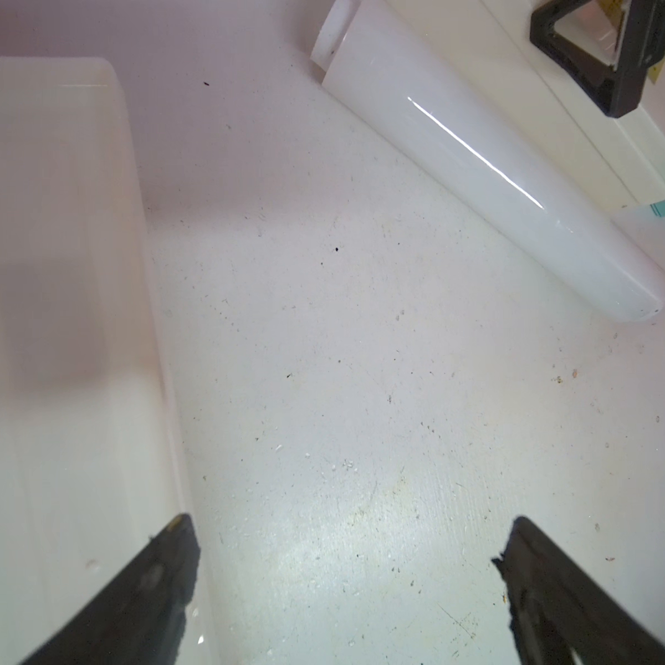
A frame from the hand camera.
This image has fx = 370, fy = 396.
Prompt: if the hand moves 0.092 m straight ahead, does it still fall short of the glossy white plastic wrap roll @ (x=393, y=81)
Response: yes

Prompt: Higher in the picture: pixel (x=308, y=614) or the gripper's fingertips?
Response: the gripper's fingertips

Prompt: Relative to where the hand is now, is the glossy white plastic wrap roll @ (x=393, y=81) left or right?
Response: right

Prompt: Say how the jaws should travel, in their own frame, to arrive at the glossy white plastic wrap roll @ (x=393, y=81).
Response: 0.029 m right, then 0.110 m up, then 0.198 m forward

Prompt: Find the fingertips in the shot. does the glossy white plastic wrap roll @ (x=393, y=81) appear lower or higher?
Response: higher

